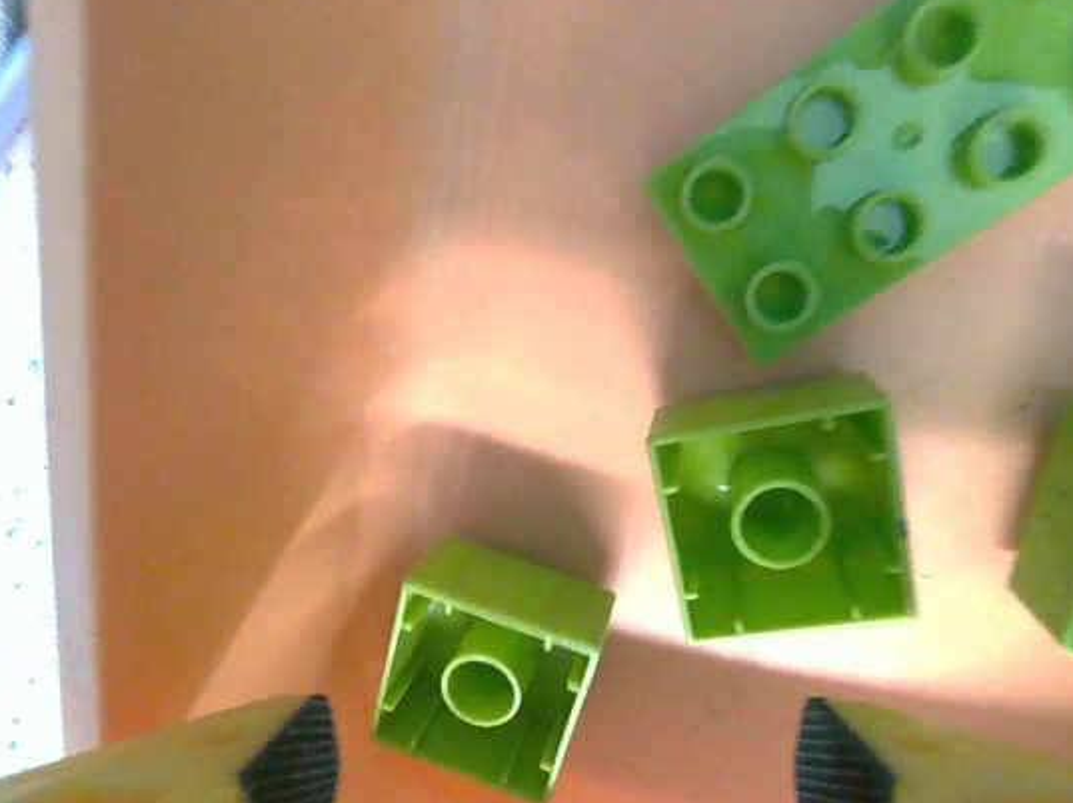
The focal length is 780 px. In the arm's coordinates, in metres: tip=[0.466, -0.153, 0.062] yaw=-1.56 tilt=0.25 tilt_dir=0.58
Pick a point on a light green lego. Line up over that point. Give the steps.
Light green lego: pixel (500, 634)
Spot straight below the gripper: (592, 627)
Error right in the image ≈ -0.015 m
Error up in the image ≈ -0.004 m
Image right, in the arm's axes = (cos(yaw), sin(yaw)) = (cos(-1.56), sin(-1.56)) = (0.011, -1.000)
Image up, in the arm's axes = (-sin(yaw), cos(yaw)) = (1.000, 0.011)
Move = error right × image right + error up × image up = -0.015 × (0.011, -1.000) + (-0.004) × (1.000, 0.011) = (-0.004, 0.015) m
Goal = tip + move = (0.466, -0.153) + (-0.004, 0.015) = (0.462, -0.138) m
Distance to move = √((-0.004)² + 0.015²) = 0.016 m
Lined up before moving (within 0.02 m)? 0.016 < 0.02, so yes
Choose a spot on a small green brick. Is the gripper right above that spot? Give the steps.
Small green brick: pixel (976, 92)
Spot straight below the gripper: (592, 627)
Error right in the image ≈ 0.048 m
Error up in the image ≈ 0.075 m
Image right, in the arm's axes = (cos(yaw), sin(yaw)) = (cos(-1.56), sin(-1.56)) = (0.011, -1.000)
Image up, in the arm's axes = (-sin(yaw), cos(yaw)) = (1.000, 0.011)
Move = error right × image right + error up × image up = 0.048 × (0.011, -1.000) + 0.075 × (1.000, 0.011) = (0.076, -0.047) m
Goal = tip + move = (0.466, -0.153) + (0.076, -0.047) = (0.542, -0.200) m
Distance to move = √(0.076² + (-0.047)²) = 0.089 m
Lined up (within 0.02 m)? 0.089 ≥ 0.02, so no
